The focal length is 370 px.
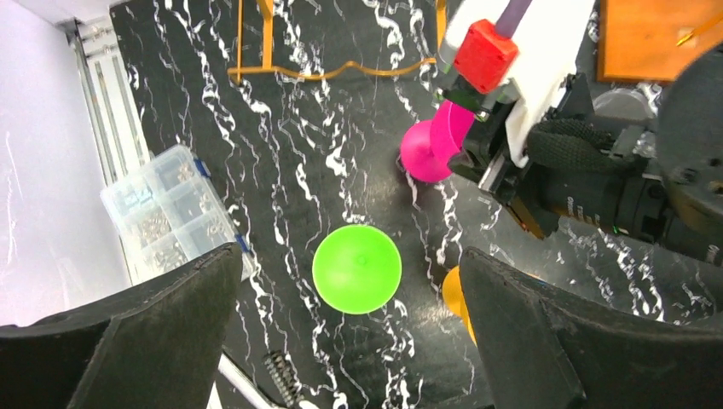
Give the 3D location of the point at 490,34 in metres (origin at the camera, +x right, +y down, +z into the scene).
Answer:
(0.049, -0.062, 0.131)

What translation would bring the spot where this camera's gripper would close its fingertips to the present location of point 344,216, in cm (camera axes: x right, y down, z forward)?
(-1.3, -0.5, 36.7)

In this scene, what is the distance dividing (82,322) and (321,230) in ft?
1.46

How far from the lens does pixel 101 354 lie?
6.8cm

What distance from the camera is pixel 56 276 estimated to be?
1.447 ft

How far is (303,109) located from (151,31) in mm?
267

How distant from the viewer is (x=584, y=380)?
0.228 ft

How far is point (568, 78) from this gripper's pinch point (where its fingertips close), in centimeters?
13.8

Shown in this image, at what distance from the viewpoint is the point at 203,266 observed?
4.55 inches

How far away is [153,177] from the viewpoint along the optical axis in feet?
1.61

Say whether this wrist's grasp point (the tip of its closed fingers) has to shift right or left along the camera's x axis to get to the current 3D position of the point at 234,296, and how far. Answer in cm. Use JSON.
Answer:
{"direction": "left", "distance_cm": 4.5}

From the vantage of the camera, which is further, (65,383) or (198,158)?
(198,158)

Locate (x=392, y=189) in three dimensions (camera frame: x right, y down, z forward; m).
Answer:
(0.053, -0.026, 0.515)

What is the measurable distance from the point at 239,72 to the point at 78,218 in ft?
0.99

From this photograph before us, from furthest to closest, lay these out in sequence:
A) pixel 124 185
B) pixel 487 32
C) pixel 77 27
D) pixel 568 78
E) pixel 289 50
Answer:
pixel 77 27, pixel 289 50, pixel 124 185, pixel 568 78, pixel 487 32

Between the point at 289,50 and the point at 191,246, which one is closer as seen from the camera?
the point at 191,246

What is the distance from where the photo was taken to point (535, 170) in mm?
192

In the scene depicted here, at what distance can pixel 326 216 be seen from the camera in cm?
51.7

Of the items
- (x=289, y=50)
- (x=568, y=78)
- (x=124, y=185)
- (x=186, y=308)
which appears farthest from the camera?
(x=289, y=50)

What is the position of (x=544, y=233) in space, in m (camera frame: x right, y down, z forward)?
(0.117, 0.016, 0.226)

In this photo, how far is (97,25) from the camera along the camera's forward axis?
57.4 cm

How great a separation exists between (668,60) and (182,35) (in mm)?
686

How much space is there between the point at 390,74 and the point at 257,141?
21.3cm

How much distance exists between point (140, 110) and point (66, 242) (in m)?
0.21

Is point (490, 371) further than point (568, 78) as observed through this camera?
No

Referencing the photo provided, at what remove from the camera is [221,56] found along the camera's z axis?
0.54m

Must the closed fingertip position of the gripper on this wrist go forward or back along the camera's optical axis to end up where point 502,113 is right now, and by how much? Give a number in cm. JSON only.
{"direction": "forward", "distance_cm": 3.1}
